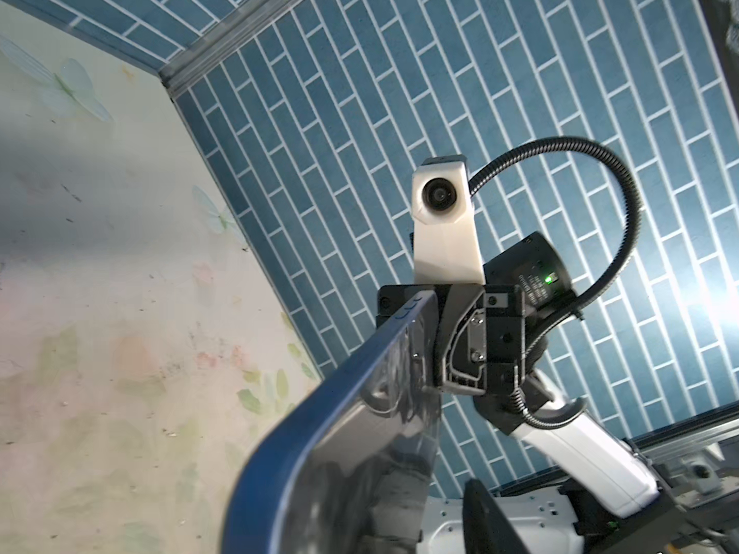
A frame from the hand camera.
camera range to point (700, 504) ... 0.54 m
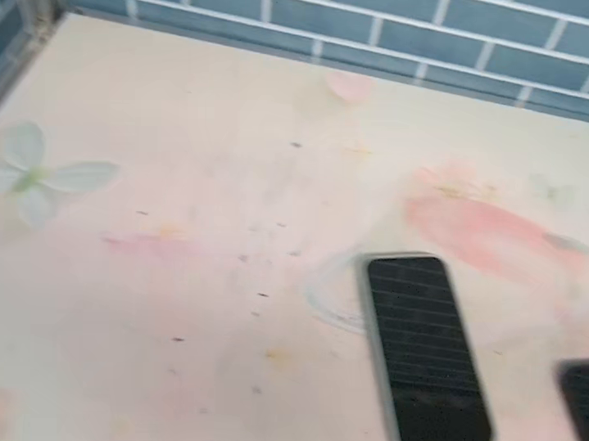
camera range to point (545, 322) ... 0.43 m
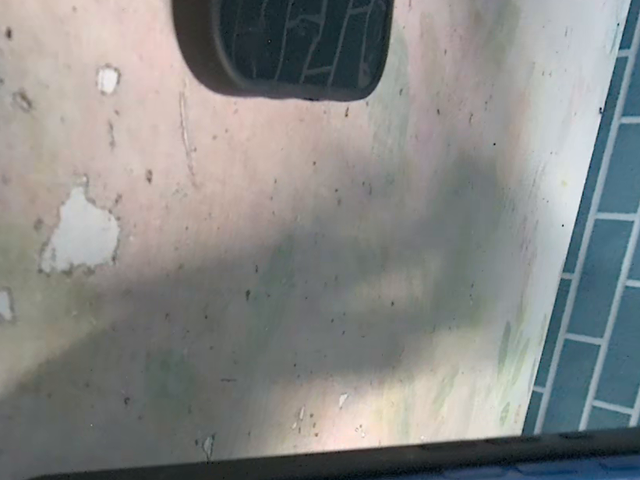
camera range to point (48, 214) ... 0.08 m
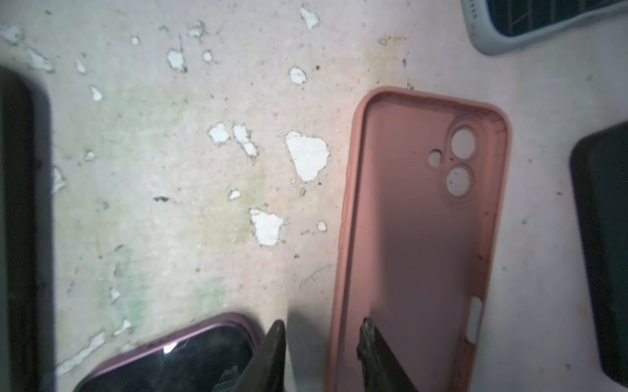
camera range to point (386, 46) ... 0.10 m
